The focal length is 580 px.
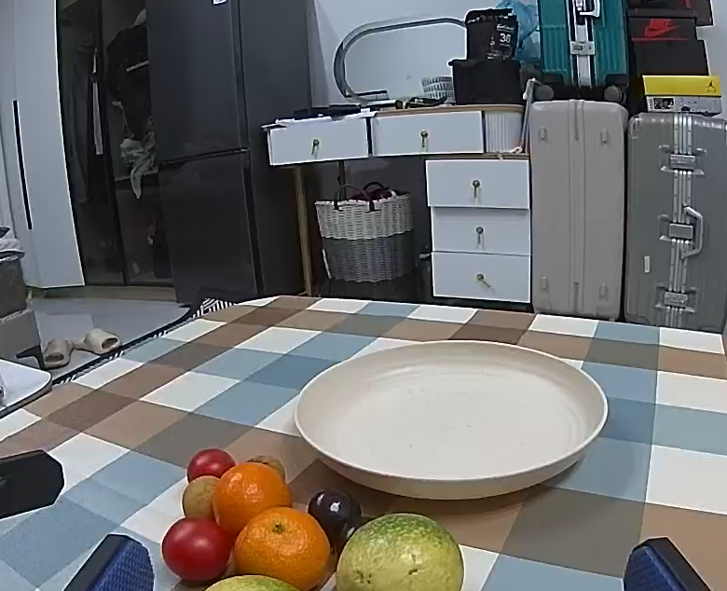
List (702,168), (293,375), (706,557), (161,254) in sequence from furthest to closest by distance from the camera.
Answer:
(161,254) → (702,168) → (293,375) → (706,557)

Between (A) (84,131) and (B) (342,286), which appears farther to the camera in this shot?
(A) (84,131)

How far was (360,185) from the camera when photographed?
288.1 centimetres

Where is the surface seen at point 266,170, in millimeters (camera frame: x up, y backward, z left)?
(659, -2899, 503)

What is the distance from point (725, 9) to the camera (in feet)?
6.740

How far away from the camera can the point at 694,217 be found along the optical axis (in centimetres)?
184.7

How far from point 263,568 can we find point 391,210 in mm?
2331

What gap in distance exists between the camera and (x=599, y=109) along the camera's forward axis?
194.1cm

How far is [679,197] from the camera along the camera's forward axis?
1857 millimetres

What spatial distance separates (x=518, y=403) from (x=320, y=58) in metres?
2.984

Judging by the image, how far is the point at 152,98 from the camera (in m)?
2.984

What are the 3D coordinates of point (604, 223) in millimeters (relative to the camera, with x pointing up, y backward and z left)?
(298, -2040, -910)

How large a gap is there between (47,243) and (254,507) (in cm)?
421.7

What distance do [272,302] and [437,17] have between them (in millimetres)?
2409

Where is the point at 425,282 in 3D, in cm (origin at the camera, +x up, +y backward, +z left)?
(5.9, -259.0, -28.0)

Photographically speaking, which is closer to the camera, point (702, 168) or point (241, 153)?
point (702, 168)

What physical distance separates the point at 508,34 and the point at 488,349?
2.115 meters

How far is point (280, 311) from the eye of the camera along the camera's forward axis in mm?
715

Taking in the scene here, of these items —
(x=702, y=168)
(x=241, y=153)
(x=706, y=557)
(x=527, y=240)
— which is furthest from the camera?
(x=241, y=153)

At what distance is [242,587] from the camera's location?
18.2 cm

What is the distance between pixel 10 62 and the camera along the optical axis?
3.522m

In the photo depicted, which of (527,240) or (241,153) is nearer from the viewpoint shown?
(527,240)

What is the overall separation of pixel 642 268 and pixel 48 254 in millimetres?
3834
